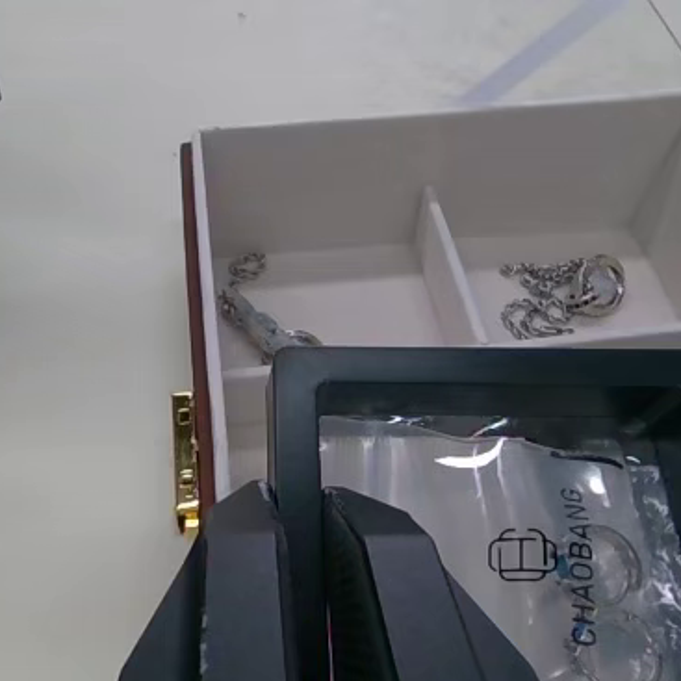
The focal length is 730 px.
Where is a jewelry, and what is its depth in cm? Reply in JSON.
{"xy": [591, 282], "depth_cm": 24.7}
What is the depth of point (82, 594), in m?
0.21
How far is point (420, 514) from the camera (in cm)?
11.2
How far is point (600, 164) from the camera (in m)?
0.24
